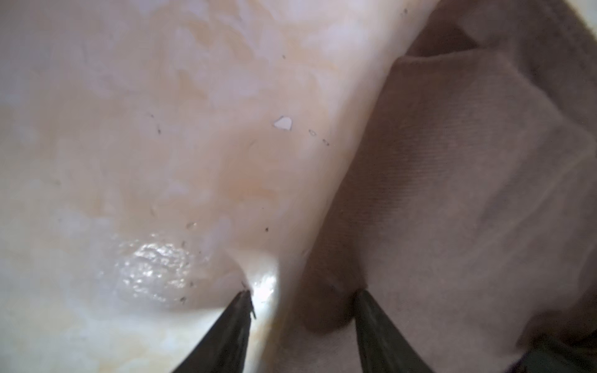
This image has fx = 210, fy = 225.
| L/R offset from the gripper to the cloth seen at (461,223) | right by 70 millimetres |
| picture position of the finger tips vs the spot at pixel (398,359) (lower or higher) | higher |
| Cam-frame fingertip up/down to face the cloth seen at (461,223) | up |
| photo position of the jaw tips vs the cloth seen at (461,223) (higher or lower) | lower |
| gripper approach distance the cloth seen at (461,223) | 13 millimetres |
